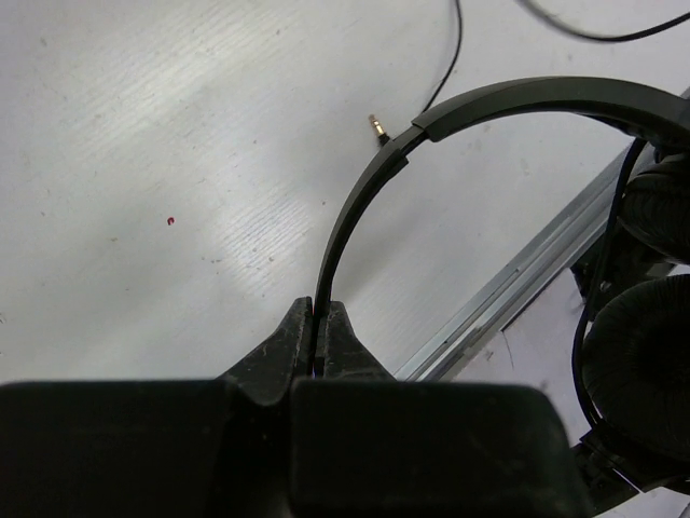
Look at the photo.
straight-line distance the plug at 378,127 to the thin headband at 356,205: 17.7 centimetres
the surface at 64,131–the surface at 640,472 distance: 29.1 centimetres
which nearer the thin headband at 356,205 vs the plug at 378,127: The thin headband
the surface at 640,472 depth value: 14.9 centimetres
